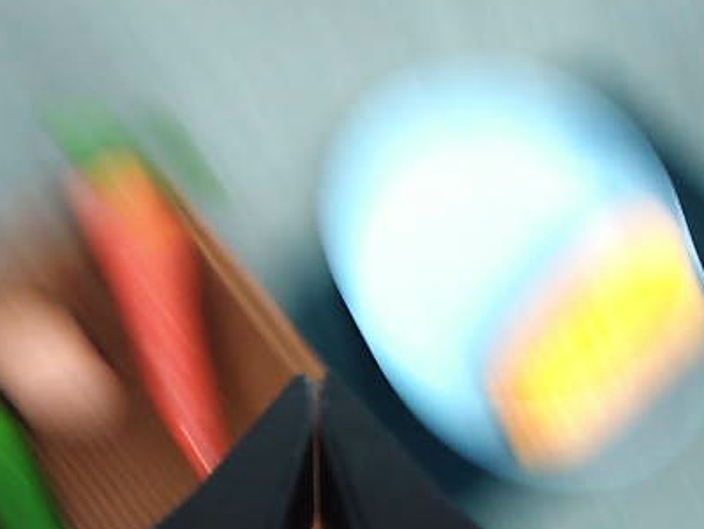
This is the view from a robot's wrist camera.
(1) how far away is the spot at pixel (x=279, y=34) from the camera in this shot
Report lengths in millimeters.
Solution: Estimated at 564 millimeters.
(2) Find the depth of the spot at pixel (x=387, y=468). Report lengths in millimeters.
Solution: 93 millimeters, roughly.
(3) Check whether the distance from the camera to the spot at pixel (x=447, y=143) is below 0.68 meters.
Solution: yes
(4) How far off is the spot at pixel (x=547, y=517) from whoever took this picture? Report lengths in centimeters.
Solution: Somewhere near 42.2 centimeters.
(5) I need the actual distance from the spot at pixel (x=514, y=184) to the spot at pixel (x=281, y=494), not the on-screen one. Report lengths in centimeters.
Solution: Close to 44.7 centimeters.
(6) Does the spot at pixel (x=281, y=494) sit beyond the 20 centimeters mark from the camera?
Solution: no
